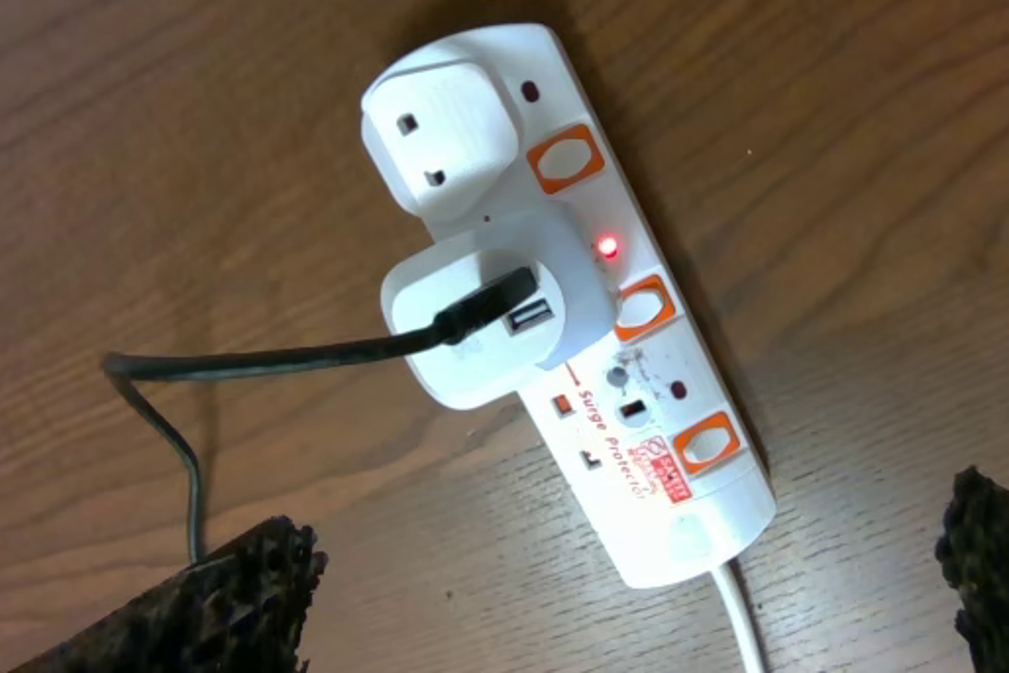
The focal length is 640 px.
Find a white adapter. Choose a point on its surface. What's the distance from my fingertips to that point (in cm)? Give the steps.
Where the fingertips would meet: at (599, 551), depth: about 9.5 cm
White adapter: at (481, 132), depth: about 19.7 cm
Forward = object depth - fingertip depth = 19.7 - 9.5 = 10.2 cm
Right of the fingertips: about -3.7 cm
Down from the fingertips: about -9.2 cm
Straight-line distance = sqrt(forward^2 + right^2 + down^2) = sqrt(10.2^2 + (-3.7)^2 + (-9.2)^2) = 14.2 cm
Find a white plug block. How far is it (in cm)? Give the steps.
Pixel: (438, 122)
Opposite edges: (407, 72), (476, 198)
Size in pixels = sqrt((476 - 407)^2 + (198 - 72)^2) = 144 px
True size: about 4.3 cm
Depth = focal length * true size / size in pixels = 640 * 4.3 / 144 = 19.1 cm
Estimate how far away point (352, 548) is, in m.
0.29
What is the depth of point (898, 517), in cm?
24.8
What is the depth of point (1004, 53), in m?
0.20
